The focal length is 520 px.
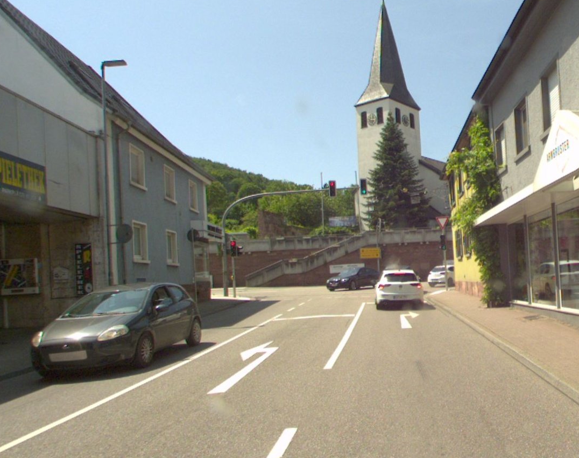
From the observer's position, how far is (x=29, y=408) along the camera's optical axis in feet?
25.7

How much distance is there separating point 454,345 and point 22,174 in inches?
444

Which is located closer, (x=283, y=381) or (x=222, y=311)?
(x=283, y=381)

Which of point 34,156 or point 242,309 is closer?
point 34,156

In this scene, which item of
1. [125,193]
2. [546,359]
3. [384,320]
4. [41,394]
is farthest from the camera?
[125,193]

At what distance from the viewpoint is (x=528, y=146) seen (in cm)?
1192

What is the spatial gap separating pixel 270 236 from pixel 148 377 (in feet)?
179

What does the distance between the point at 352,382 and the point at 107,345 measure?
4781 mm

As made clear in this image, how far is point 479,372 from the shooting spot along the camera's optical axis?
22.6 ft

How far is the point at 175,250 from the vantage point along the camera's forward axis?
25.4 meters

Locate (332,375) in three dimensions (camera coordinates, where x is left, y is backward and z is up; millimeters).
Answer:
(-638, -7538, -2065)

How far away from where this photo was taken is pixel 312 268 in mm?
54305

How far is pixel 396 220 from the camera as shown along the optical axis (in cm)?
6117

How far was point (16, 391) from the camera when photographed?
9270 millimetres

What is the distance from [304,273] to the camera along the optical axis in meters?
54.5

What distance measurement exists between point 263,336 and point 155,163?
12660 millimetres

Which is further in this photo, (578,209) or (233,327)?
(233,327)

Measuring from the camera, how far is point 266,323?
1652 centimetres

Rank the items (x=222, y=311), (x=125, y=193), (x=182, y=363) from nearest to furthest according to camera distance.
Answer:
(x=182, y=363) < (x=125, y=193) < (x=222, y=311)

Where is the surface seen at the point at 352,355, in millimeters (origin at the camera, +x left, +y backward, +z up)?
(-1114, -9146, -2188)

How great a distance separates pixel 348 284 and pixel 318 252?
842 inches

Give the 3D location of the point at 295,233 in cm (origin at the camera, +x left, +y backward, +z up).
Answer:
(-148, -7082, -62)

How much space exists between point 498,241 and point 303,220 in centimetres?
6211
